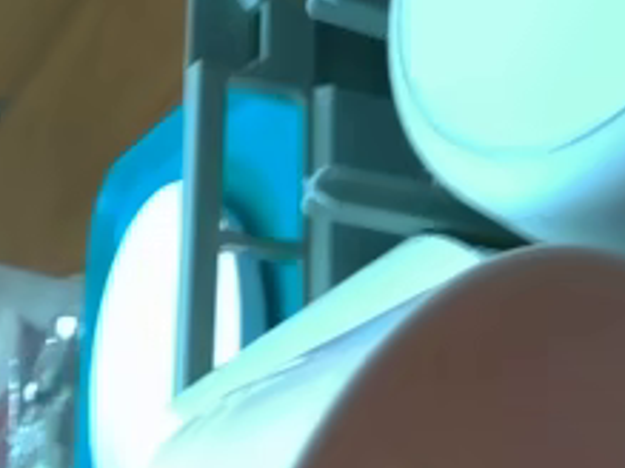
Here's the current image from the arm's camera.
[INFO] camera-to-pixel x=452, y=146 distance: 7.3in
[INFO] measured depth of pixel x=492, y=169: 6.9in
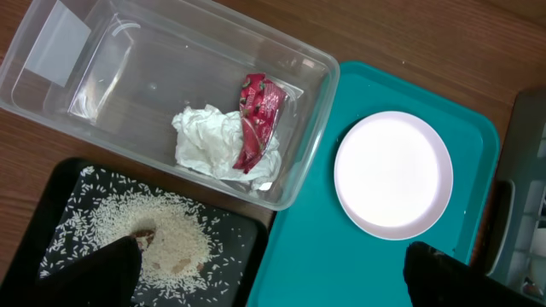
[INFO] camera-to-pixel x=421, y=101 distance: 17.1in
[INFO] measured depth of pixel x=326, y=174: 16.0in
